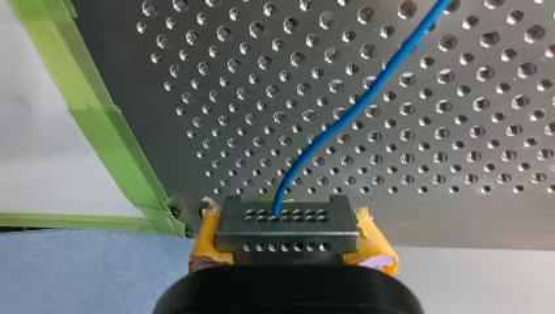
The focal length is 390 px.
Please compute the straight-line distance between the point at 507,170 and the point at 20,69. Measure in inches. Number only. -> 13.6
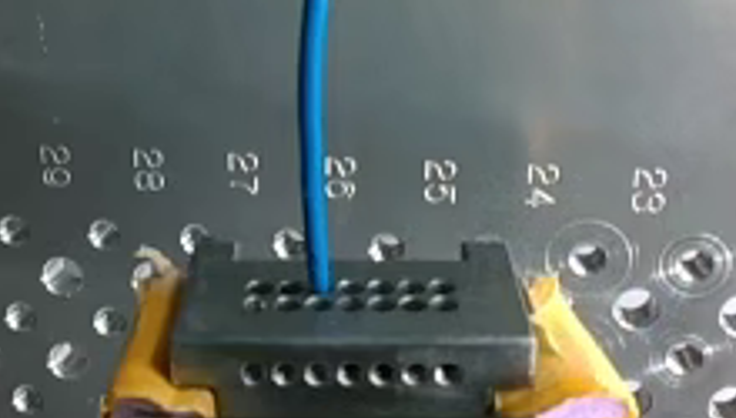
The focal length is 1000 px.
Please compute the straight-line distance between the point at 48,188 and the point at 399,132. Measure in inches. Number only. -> 3.0
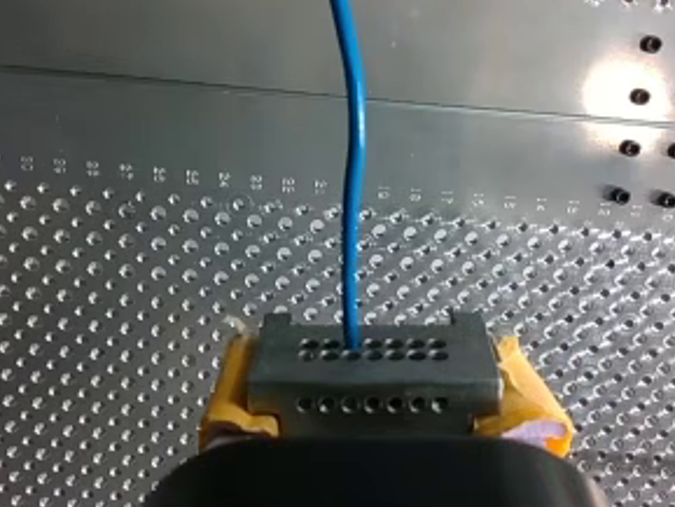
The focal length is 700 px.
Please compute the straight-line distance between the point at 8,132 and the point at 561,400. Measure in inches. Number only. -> 15.6
